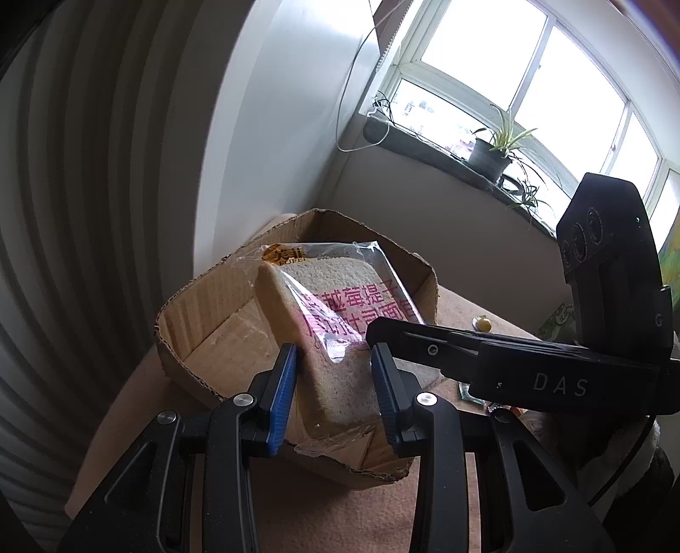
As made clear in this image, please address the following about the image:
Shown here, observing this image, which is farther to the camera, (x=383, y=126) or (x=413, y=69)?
(x=413, y=69)

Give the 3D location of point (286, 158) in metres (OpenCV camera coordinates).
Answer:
(-0.068, -0.174, 0.332)

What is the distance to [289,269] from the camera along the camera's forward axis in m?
0.144

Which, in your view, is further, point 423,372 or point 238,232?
point 238,232

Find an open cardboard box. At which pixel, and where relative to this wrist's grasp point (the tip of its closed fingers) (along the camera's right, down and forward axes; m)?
[204,311], offset (-0.097, -0.014, 0.047)

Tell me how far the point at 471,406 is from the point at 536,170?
170.5 centimetres

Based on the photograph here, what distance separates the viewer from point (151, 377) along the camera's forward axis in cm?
15.4

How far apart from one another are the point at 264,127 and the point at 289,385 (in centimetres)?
23.4

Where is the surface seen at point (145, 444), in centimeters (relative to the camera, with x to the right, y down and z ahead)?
(-5.5, 4.7, 5.0)

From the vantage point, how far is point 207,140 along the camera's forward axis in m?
0.133

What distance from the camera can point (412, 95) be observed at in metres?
1.161

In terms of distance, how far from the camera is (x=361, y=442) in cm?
17.0

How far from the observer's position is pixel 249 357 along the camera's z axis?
19.4 cm

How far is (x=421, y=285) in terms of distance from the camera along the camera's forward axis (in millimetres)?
316

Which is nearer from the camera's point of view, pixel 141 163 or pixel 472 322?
pixel 141 163

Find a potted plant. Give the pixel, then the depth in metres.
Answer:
(493, 153), 0.658 metres

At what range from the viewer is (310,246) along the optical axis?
0.523 feet

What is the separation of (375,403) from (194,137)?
0.184 metres

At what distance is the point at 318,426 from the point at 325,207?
794 millimetres
